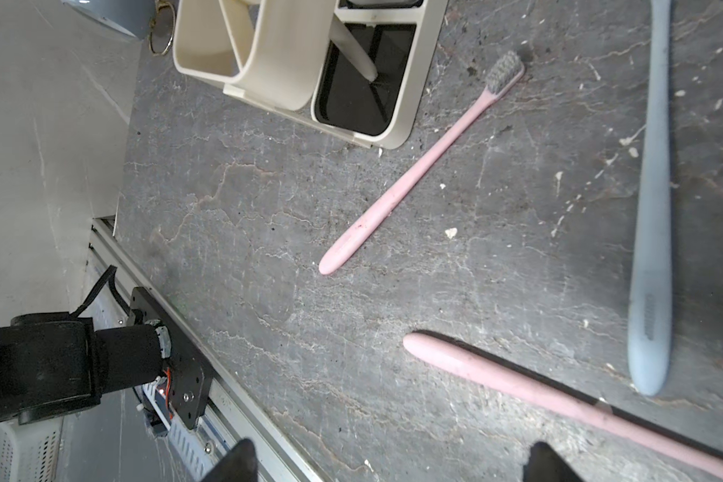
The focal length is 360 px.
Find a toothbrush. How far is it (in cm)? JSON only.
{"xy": [507, 70], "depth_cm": 18.6}
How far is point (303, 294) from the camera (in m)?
0.294
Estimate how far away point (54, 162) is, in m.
0.533
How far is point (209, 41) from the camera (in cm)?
19.2
